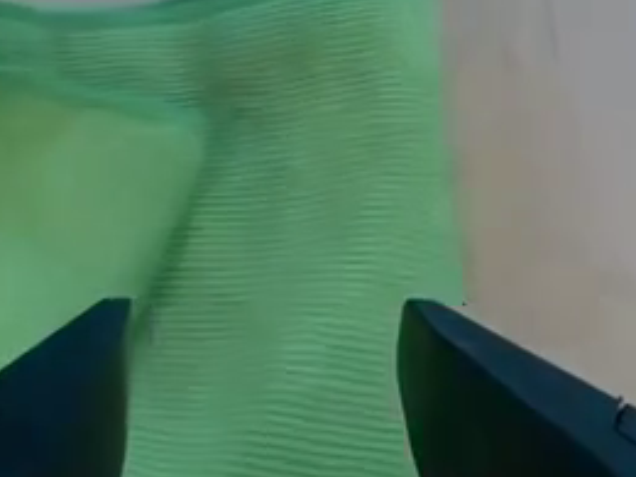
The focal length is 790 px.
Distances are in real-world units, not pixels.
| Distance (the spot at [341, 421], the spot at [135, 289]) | 57 mm |
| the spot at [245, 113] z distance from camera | 201 mm |
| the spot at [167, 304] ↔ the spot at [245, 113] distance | 53 mm |
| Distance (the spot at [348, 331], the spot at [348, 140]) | 47 mm |
